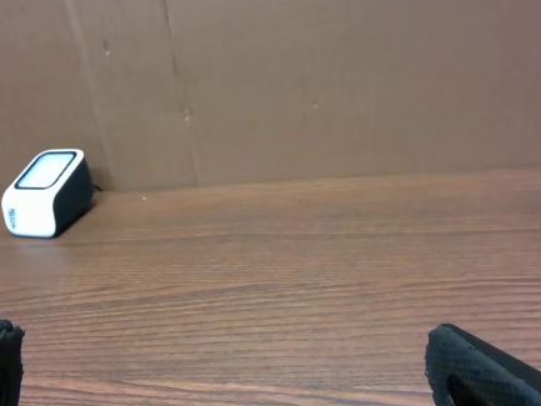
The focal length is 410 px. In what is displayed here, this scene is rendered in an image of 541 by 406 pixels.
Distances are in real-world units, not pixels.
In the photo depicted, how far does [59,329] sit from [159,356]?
0.115 meters

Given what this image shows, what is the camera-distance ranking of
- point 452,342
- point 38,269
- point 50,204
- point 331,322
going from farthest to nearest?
point 50,204 > point 38,269 > point 331,322 > point 452,342

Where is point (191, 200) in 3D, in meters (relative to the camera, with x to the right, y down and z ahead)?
(-0.119, -0.004, 0.600)

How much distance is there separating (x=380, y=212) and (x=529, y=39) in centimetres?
28.7

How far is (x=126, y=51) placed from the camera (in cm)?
56.6

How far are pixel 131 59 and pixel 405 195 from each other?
43.0 centimetres

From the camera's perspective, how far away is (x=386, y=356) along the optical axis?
320 millimetres

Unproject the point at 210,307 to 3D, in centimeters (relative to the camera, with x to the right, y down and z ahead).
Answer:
(-5.8, 10.0, 38.3)

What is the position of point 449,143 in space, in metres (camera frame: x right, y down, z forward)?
(0.251, -0.085, 0.596)

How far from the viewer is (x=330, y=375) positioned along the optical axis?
0.308m

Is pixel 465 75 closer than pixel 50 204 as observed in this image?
No

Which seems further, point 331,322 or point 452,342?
point 331,322

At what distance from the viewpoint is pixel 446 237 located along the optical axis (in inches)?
18.01

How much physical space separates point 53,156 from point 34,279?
21.0cm

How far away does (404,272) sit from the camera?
0.409 metres

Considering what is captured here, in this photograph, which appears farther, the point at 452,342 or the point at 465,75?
the point at 465,75

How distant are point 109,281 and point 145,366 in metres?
0.140

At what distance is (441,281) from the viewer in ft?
1.292

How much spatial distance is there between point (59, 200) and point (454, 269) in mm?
482

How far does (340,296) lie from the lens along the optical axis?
1.265ft

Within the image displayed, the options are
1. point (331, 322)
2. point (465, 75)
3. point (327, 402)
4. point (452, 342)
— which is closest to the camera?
point (452, 342)

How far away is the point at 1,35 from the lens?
56.8cm

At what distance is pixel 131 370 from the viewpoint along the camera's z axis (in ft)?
1.060
